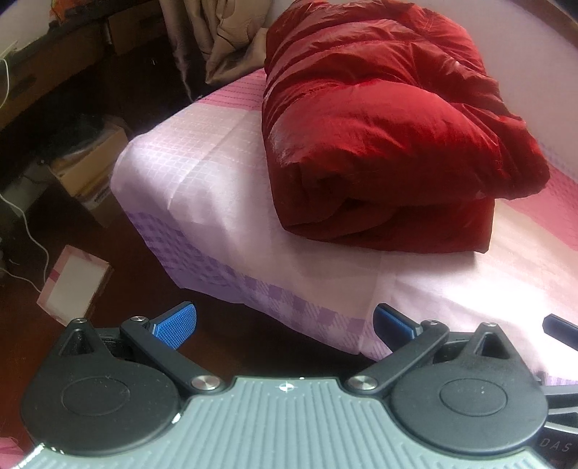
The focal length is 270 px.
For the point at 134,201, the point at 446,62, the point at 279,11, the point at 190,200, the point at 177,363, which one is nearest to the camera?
the point at 177,363

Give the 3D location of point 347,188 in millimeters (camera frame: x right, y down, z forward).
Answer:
(42, -34, 178)

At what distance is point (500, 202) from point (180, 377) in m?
0.38

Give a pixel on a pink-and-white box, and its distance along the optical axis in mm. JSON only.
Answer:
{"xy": [72, 285], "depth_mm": 770}

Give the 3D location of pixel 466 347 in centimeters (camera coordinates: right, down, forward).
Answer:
(6.0, 3.6, 6.8)

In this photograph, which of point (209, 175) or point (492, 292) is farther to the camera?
point (209, 175)

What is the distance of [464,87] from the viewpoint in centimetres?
17.5

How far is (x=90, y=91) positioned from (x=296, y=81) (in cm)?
94.8

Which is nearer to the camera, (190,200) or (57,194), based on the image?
(190,200)

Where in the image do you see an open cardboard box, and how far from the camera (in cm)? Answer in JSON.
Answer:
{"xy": [94, 170], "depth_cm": 85.4}

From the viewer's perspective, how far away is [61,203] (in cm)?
97.9

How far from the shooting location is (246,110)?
1.204ft

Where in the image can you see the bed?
(253, 188)

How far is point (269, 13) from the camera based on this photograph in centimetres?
61.9

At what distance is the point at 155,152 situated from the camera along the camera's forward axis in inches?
12.11

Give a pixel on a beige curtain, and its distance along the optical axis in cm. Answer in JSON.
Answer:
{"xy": [224, 43], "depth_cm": 58.5}

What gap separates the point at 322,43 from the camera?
0.24 m

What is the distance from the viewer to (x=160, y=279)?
0.79m

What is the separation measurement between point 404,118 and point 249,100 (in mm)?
310

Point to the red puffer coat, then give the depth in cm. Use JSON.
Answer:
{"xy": [379, 137], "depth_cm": 15.7}

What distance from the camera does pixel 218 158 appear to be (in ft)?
0.97

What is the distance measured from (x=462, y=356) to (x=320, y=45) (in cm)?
30.8
